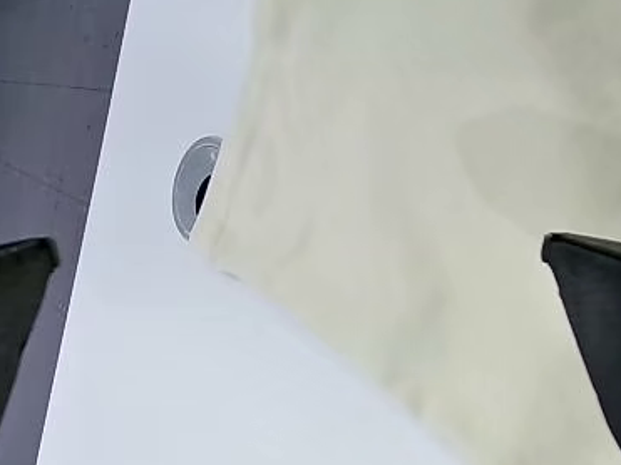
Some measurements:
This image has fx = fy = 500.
pixel of the small grey round disc:
(198,186)
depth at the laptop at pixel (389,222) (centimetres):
Not in this picture
